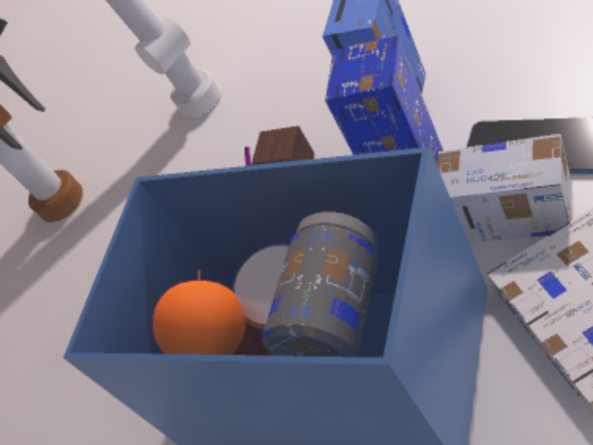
Prompt: Tell me the distance from the camera to the box at (510, 188). I need it in centimeters. Roughly is fine.
Response: 79 centimetres

Prompt: Tell me the distance from the camera to the jar at (324, 289). I need it in centimeters. Roughly is fine.
Response: 64 centimetres

Prompt: Tell me the distance from the camera to pixel (497, 299). I need it in centimeters. Roughly is fine.
Response: 81 centimetres

Prompt: Tell me the distance from the camera to pixel (224, 267). I need it in centimeters. Roughly is fine.
Response: 90 centimetres

Prompt: Tell me the distance from the camera to pixel (246, 275). I need it in centimeters. Roughly is fine.
Response: 76 centimetres

Prompt: Tell me the distance from the camera to pixel (169, 237). I need it in centimeters. Roughly is fine.
Response: 84 centimetres

Prompt: What's the depth of pixel (261, 134) in this frame? I need it in centimeters. Roughly is fine.
Response: 103 centimetres

Prompt: I want to know how far pixel (484, 330) is from the camera. I need it in centimeters. Roughly is fine.
Response: 80 centimetres

